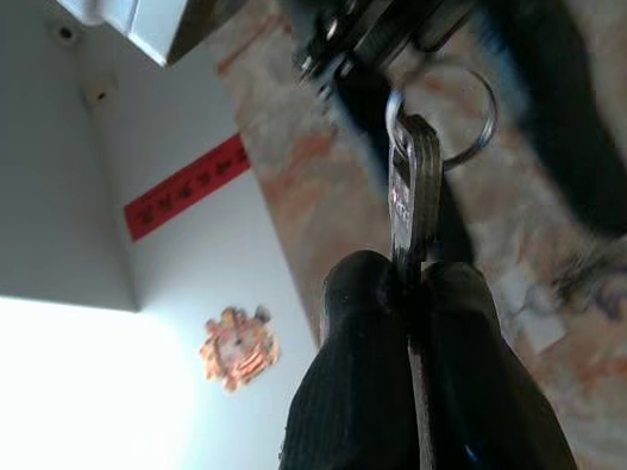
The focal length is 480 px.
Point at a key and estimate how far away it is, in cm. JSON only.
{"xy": [413, 175], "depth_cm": 8.1}
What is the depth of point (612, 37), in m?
0.51
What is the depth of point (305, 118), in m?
0.66
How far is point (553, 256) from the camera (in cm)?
49.2
